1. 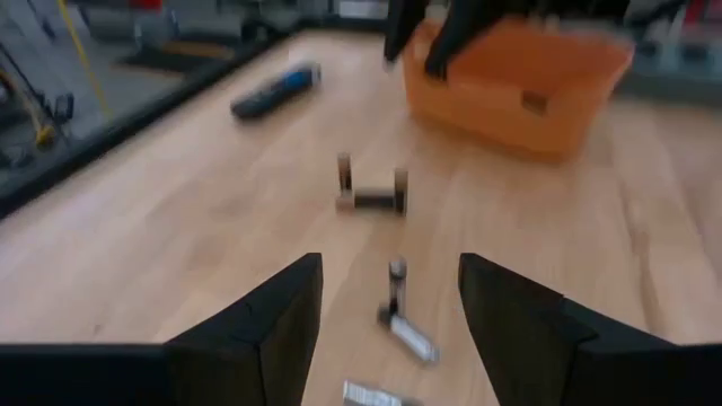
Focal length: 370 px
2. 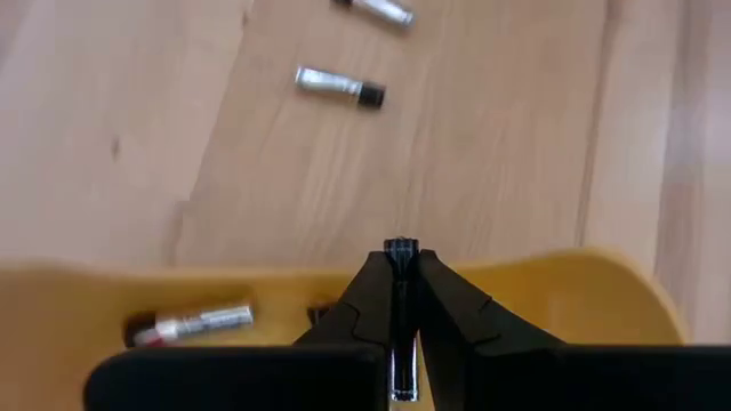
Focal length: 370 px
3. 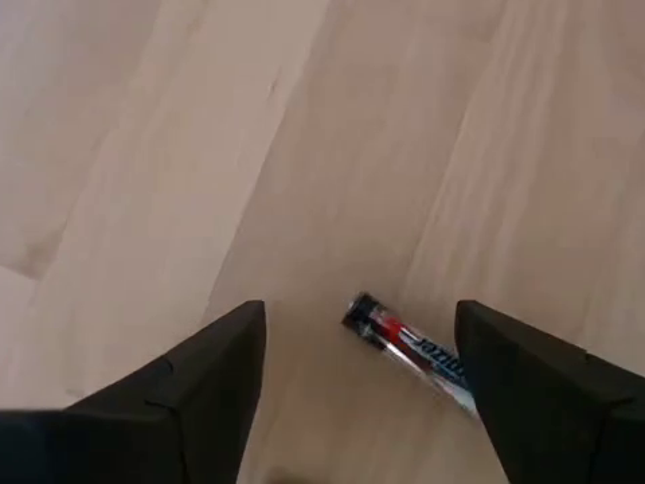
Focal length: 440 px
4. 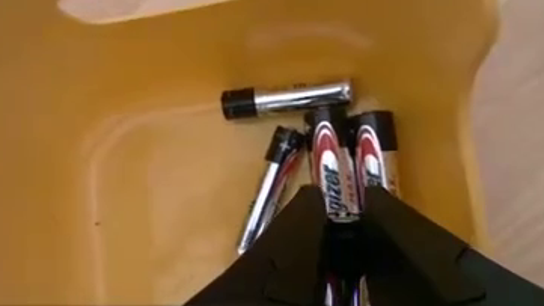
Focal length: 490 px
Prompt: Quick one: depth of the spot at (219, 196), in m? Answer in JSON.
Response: {"estimate_m": 0.167}

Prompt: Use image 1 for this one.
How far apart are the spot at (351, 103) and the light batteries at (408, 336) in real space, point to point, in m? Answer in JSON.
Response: {"estimate_m": 0.320}

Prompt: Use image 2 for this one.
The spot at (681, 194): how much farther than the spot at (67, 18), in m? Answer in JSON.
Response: {"estimate_m": 0.042}

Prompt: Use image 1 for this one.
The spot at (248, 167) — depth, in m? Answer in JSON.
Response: {"estimate_m": 0.366}

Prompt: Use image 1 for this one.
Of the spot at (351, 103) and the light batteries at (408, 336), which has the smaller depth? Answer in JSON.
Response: {"estimate": "light batteries at (408, 336)"}

